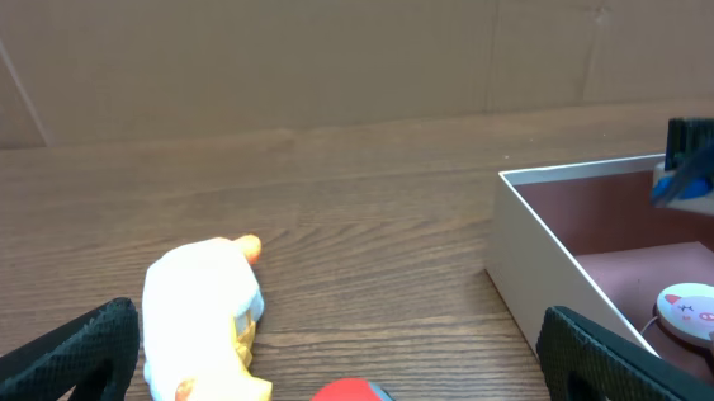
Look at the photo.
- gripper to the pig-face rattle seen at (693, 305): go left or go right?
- Right, judging by the image.
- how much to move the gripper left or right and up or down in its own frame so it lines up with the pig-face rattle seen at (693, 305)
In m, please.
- Go 0.240 metres to the right and 0.131 metres down.
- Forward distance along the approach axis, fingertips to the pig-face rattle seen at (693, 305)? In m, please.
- 0.141 metres ahead.
